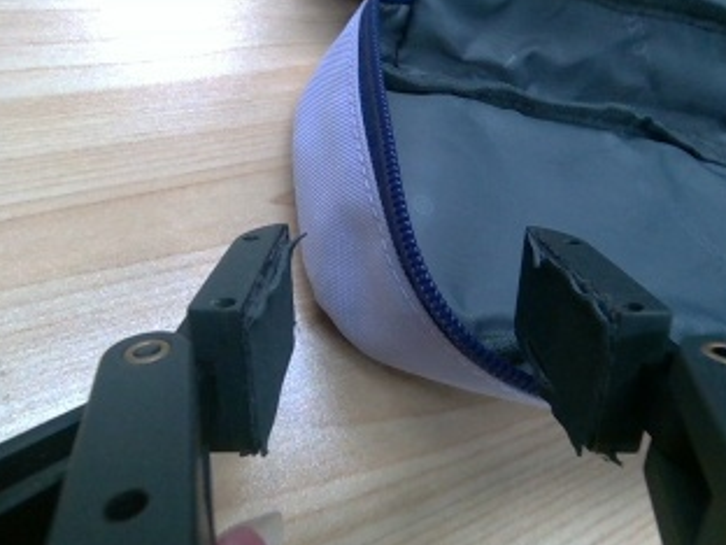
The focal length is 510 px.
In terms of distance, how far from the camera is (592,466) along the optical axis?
13.1 centimetres

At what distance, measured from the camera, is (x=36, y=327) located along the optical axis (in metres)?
0.109

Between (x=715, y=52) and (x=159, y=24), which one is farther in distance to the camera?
(x=715, y=52)

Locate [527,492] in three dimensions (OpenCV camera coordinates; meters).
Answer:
(0.041, 0.054, 0.123)

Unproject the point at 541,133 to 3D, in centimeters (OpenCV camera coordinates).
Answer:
(6.2, -4.8, 17.4)

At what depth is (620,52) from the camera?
176mm

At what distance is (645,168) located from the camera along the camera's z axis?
0.592 ft

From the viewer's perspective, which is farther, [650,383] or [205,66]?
[205,66]

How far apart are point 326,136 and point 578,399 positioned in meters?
0.067

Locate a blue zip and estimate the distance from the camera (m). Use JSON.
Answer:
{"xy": [399, 203], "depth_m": 0.086}

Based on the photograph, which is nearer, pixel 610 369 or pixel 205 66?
pixel 610 369

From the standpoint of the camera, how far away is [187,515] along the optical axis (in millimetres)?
47

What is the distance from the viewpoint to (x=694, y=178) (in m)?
0.184

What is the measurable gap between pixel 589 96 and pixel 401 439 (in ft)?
0.462

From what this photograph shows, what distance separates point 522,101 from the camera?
17.4 centimetres

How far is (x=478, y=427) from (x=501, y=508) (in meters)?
0.019

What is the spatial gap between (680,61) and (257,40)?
0.151 metres

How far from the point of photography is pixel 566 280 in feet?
0.274
